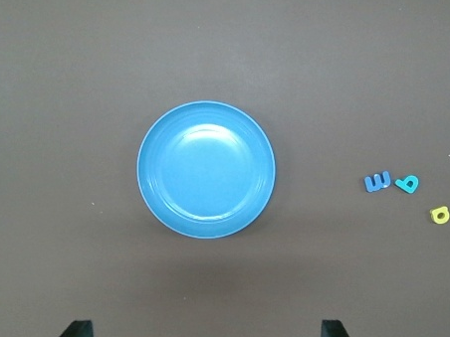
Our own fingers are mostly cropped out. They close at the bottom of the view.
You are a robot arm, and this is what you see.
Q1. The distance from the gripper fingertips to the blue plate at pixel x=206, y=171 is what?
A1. around 41.0 centimetres

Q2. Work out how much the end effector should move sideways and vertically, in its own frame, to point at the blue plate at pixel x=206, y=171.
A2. left 2.9 centimetres and up 4.4 centimetres

